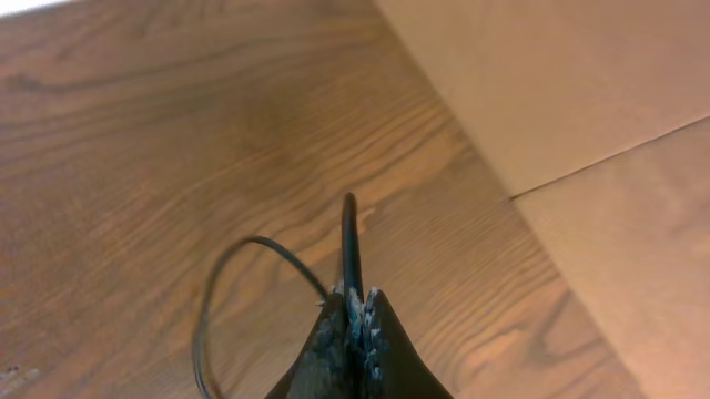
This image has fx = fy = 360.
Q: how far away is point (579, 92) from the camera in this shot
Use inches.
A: 12.1 in
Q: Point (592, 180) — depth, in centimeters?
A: 33.5 cm
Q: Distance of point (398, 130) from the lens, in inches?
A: 16.5 in
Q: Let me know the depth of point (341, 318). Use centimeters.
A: 8.2 cm
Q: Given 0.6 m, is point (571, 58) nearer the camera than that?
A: Yes
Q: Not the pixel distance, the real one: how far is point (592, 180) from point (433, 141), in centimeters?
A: 16.7 cm
